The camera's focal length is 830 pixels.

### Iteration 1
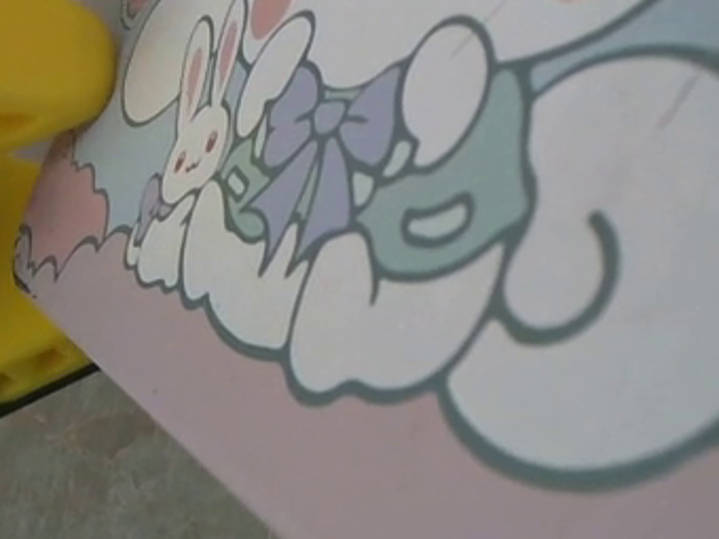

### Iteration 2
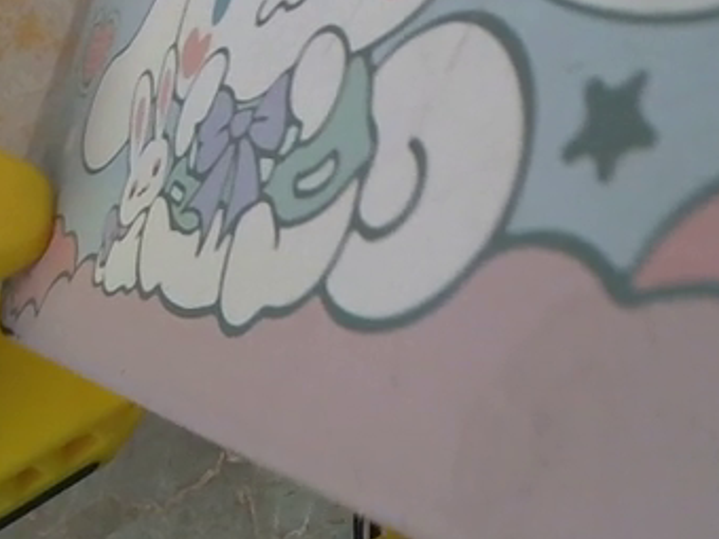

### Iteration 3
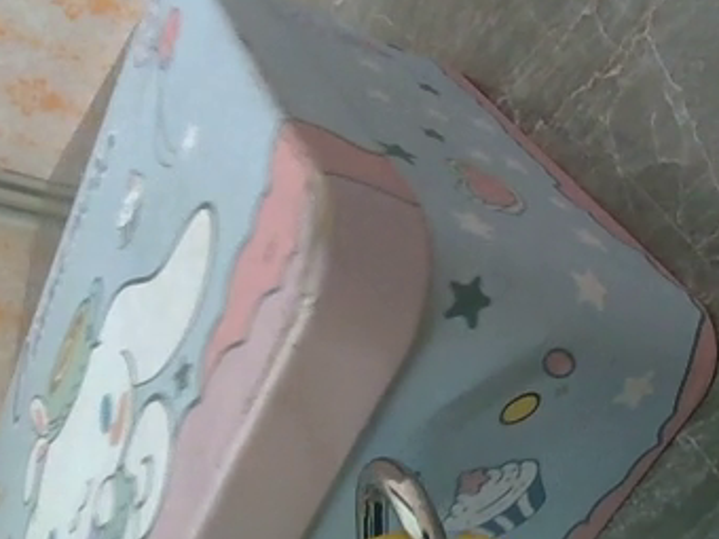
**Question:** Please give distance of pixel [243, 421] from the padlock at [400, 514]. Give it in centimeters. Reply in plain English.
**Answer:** Pixel [243, 421] and the padlock at [400, 514] sit about 2.1 centimeters from each other.

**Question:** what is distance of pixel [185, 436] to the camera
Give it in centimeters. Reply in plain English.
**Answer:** In this image, the depth of pixel [185, 436] is roughly 11.4 centimeters.

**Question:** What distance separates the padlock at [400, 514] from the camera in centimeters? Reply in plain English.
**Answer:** From where the picture was taken, the padlock at [400, 514] is about 9.5 centimeters away.

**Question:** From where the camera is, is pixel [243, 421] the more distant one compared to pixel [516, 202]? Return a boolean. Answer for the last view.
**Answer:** False

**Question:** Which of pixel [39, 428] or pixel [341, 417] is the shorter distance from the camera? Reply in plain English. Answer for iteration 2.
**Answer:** Out of pixel [39, 428] and pixel [341, 417], closest to the camera is pixel [341, 417].

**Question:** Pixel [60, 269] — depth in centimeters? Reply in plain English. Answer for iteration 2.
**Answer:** As far as I can tell, pixel [60, 269] is 12.2 centimeters from the camera.

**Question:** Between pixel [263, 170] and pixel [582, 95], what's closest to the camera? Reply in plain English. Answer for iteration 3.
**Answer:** Between pixel [263, 170] and pixel [582, 95], the lens is nearest to pixel [263, 170].

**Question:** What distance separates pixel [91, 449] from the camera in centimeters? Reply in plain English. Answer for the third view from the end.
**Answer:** The camera sees pixel [91, 449] at a depth of 29.0 centimeters.

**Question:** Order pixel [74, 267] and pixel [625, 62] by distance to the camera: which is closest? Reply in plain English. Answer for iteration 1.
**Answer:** From the camera's viewpoint, the closer of pixel [74, 267] and pixel [625, 62] is pixel [625, 62].

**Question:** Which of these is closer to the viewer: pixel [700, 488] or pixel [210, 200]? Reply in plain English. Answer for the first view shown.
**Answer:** The nearer to the camera, of pixel [700, 488] and pixel [210, 200], is pixel [700, 488].

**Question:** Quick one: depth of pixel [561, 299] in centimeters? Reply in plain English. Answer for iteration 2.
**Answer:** Pixel [561, 299] sits 4.5 centimeters from the camera.

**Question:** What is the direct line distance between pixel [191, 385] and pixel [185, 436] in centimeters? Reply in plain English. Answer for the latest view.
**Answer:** Taking depth into account, pixel [191, 385] and pixel [185, 436] are 0.7 centimeters apart.

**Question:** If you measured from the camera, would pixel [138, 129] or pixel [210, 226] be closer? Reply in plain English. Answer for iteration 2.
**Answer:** Out of pixel [138, 129] and pixel [210, 226], closest to the camera is pixel [210, 226].

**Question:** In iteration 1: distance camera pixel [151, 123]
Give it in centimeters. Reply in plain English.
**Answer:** Relative to the camera, pixel [151, 123] sits at a depth of 10.5 centimeters.

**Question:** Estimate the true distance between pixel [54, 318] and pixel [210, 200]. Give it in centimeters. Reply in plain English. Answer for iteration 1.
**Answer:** Going straight from pixel [54, 318] to pixel [210, 200] covers 3.9 centimeters.

